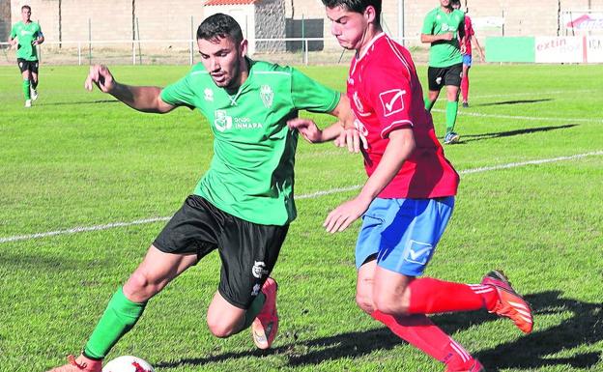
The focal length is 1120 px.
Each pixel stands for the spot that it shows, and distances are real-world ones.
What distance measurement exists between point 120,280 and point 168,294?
0.54m

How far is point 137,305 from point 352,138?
4.26 feet

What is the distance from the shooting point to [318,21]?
61438 mm

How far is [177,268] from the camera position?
517 cm

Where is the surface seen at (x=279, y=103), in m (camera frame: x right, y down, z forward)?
(-0.10, -0.38, 5.26)

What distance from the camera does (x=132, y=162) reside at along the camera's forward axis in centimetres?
1364

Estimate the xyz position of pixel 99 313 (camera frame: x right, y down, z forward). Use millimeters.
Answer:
(-1128, 711, 6250)

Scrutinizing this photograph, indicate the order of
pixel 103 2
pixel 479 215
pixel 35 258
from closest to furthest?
pixel 35 258 < pixel 479 215 < pixel 103 2

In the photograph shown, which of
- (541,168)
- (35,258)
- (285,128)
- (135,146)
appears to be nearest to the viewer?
(285,128)

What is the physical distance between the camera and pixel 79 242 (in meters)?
8.43

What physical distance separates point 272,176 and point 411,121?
40.2 inches

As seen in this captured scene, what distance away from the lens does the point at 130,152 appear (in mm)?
14766

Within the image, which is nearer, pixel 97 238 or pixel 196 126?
pixel 97 238

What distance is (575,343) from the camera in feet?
18.5

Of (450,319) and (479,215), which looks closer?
(450,319)

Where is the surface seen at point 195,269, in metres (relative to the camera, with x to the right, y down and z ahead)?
(-0.71, 0.56, 7.50)

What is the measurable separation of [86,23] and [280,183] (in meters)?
61.4

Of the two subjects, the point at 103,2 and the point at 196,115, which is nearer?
the point at 196,115

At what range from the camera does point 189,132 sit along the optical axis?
17141 millimetres

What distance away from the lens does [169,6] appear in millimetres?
62844

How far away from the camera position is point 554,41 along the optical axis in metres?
44.1

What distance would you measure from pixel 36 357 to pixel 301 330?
1368mm

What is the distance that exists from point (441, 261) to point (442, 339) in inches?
111
